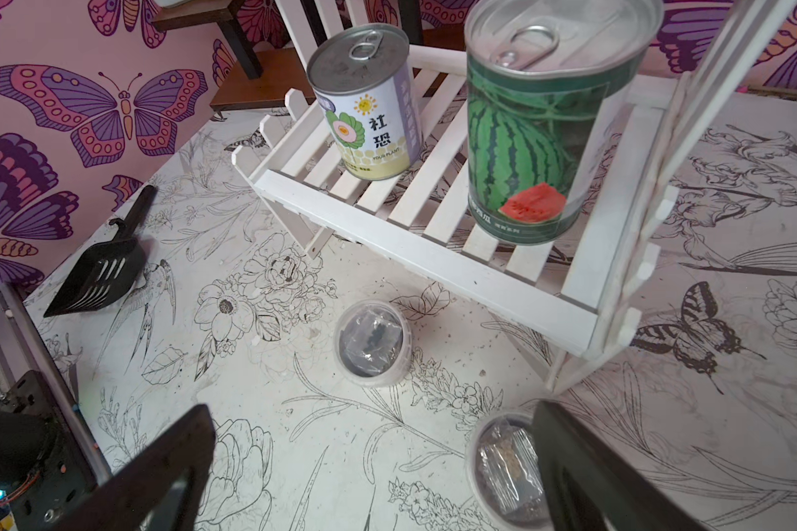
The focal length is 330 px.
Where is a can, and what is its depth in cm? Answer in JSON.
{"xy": [562, 31], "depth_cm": 14.1}
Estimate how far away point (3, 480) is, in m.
0.335
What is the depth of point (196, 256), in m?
0.475
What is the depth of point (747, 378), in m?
0.262
